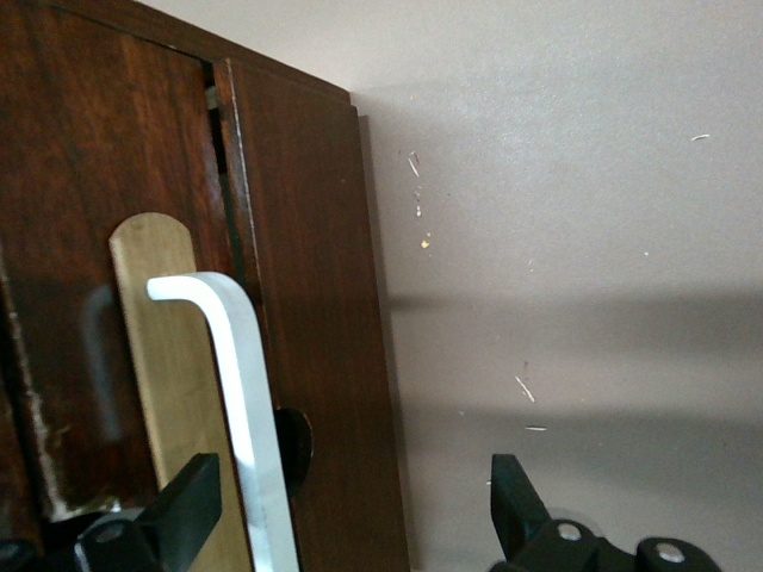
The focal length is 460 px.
Input: From the wrist camera view, how far is the white loop handle at <244, 404> from the fingertips (centimeters)? Reply in plain English.
Output: From the fingertips, the distance to the white loop handle at <244, 404> comes to 4.9 cm.
